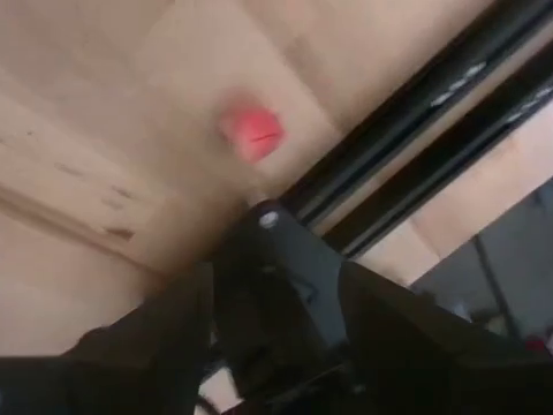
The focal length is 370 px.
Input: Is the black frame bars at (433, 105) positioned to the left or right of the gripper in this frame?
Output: It's right for the black frame bars at (433, 105).
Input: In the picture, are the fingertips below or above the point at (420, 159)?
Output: The fingertips appear below the point at (420, 159) in the picture.
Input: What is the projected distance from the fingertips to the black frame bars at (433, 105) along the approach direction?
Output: Approx. 0.117 m.
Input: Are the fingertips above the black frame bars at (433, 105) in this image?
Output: No.
